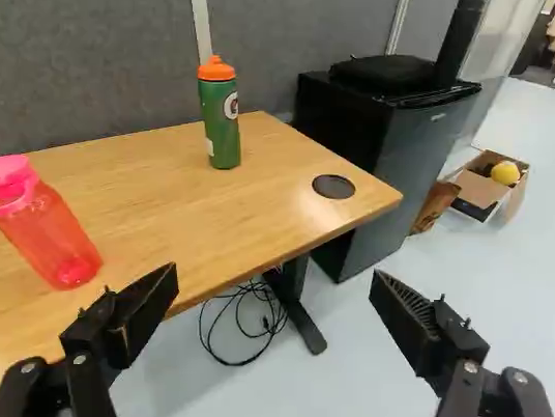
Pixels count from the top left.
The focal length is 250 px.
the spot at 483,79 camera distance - 63.7 inches.
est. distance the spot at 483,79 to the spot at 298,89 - 56.9 inches.
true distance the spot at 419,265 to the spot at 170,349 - 48.7 inches.
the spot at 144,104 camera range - 28.6 inches.
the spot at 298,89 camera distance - 38.4 inches.
